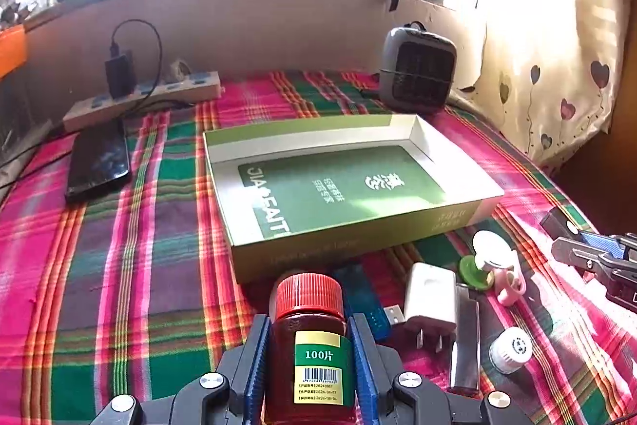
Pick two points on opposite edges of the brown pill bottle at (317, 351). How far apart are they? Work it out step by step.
Actual size ~ 2.8 cm
Opposite edges: (267, 351), (352, 351)
Apparent size = 352 - 267 = 85 px
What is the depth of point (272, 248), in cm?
16.9
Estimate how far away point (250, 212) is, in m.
0.226
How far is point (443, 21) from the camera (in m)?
0.459
